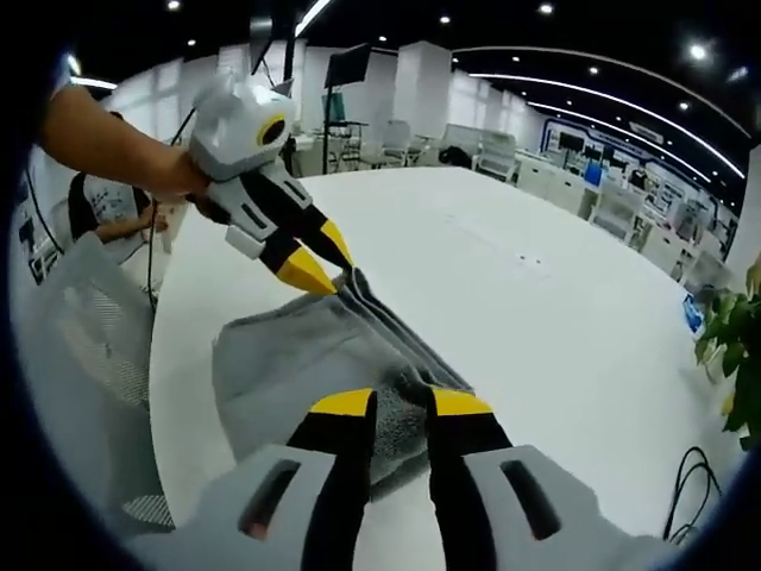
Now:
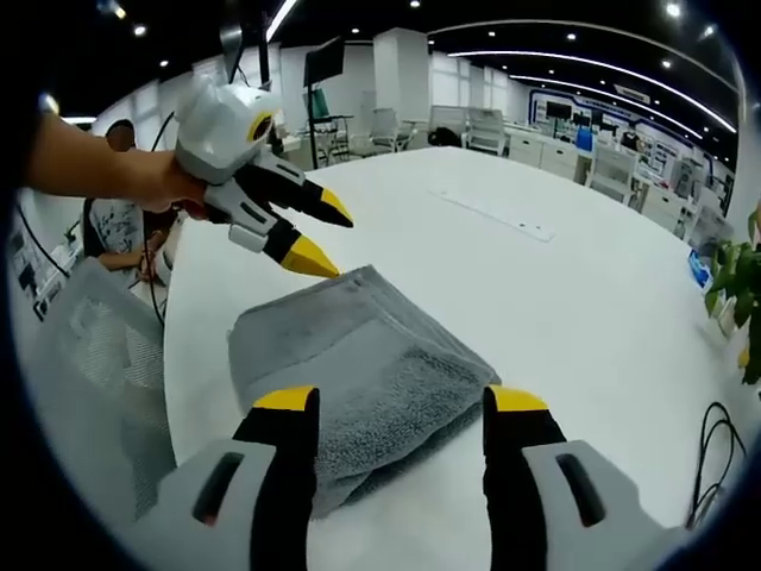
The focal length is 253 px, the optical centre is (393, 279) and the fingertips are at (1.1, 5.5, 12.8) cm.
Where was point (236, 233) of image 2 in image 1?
[233, 235]
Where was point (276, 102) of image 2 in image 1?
[291, 106]
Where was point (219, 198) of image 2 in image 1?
[221, 195]
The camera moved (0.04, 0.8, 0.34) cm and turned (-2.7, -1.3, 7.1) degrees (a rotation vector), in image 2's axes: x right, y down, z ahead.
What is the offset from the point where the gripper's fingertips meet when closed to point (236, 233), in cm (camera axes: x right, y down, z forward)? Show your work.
Match in image 1: (233, 235)
Lens distortion: too large to triangulate
Depth by eye: about 16.1 cm
Right of the camera: about -11.8 cm
Down from the camera: about -3.4 cm
Offset = (right, down, depth) - fingertips = (-11.8, -3.4, 16.1) - (1.1, 5.5, 12.8) = (-12.9, -8.9, 3.3) cm
Between the fingers? no
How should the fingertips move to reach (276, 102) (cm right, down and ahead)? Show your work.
Match in image 1: (291, 106)
Lens distortion: too large to triangulate
Depth by eye: about 14.9 cm
Right of the camera: about -9.3 cm
Down from the camera: about -14.1 cm
Offset = (right, down, depth) - fingertips = (-9.3, -14.1, 14.9) - (1.1, 5.5, 12.8) = (-10.4, -19.6, 2.1) cm
Between the fingers? no
